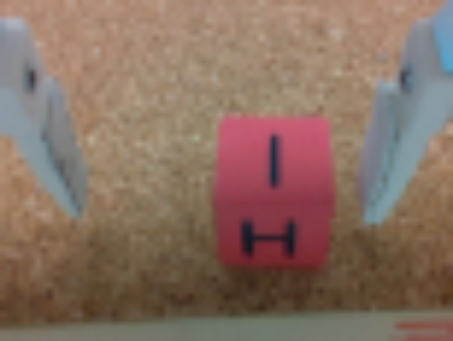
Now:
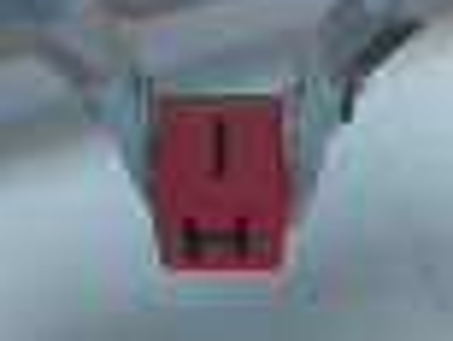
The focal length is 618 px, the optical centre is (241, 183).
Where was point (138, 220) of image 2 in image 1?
out of view
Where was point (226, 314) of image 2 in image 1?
out of view
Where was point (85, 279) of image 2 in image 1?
out of view
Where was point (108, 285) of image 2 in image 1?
out of view
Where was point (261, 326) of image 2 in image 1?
out of view
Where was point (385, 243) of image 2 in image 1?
out of view
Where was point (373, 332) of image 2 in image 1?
out of view
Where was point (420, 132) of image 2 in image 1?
out of view
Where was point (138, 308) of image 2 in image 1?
out of view
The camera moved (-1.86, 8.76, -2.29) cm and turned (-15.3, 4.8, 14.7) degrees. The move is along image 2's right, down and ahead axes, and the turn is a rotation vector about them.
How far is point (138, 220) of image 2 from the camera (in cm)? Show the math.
Match in image 1: out of view, so can't triangulate
Depth by eye ≈ 30.0 cm
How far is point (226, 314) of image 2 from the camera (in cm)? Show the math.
Match in image 1: out of view, so can't triangulate
Depth by eye ≈ 28.1 cm
